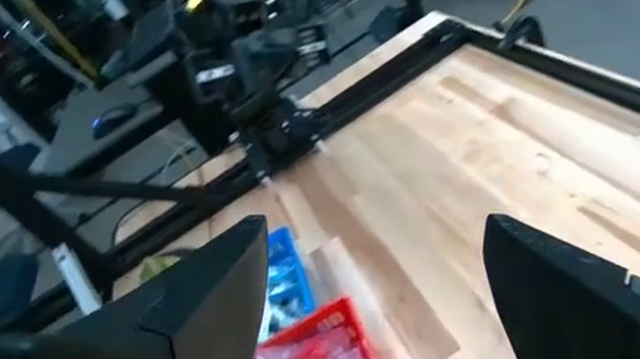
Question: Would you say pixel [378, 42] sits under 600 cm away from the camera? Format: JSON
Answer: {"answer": true}

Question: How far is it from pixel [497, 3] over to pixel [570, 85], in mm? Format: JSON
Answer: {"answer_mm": 2332}

